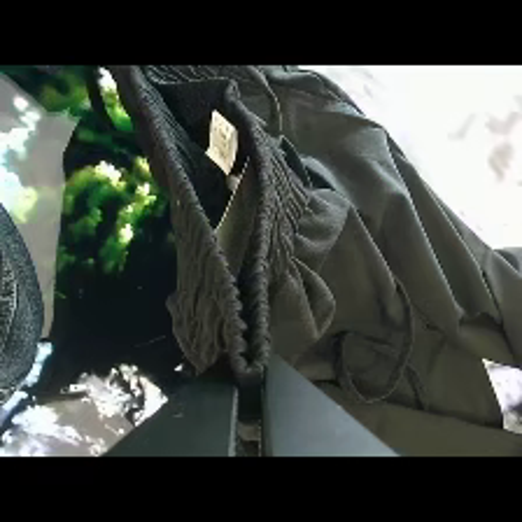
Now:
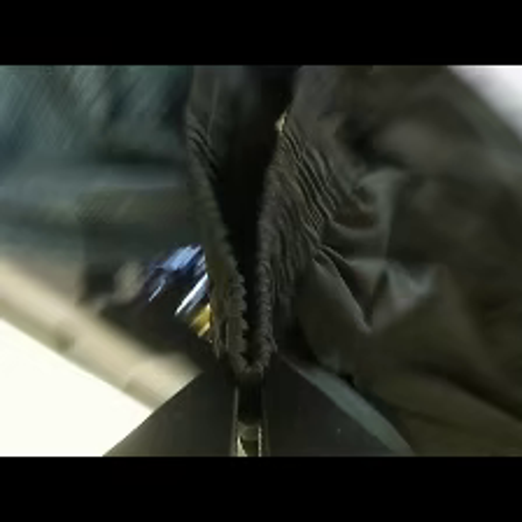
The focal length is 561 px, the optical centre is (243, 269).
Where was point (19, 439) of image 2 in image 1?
out of view
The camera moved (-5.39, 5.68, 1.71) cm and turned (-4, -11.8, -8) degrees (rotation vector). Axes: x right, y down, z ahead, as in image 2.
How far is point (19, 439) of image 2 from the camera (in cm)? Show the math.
Same point in image 1: out of view, so can't triangulate
Depth by eye: about 31.3 cm
